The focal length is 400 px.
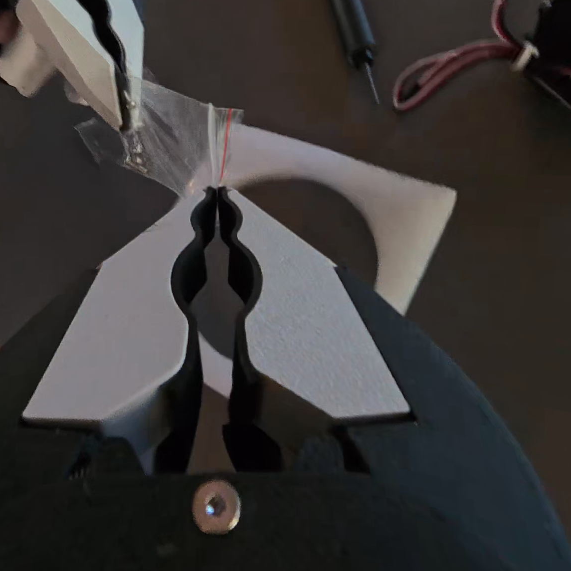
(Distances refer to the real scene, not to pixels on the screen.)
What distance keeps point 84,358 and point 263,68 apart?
0.214 m

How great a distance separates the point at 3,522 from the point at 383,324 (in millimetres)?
69

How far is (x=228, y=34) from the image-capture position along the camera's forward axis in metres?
0.241

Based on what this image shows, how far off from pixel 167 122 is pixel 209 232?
0.183 feet

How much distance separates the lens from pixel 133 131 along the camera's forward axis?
0.159 meters

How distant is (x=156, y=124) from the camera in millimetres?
152

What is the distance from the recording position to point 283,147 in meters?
0.195

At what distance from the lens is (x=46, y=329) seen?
2.98 inches

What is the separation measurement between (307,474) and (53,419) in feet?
0.130

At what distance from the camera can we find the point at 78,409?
0.065 metres

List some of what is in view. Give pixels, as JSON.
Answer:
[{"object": "small clear plastic zip bag", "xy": [174, 133]}]

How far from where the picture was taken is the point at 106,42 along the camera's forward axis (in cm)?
16.1

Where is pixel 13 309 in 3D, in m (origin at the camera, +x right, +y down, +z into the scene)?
(-0.154, 0.013, 0.211)

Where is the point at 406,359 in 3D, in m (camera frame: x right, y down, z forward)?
(0.021, 0.012, 0.081)

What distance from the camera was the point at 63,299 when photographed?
8.2 centimetres
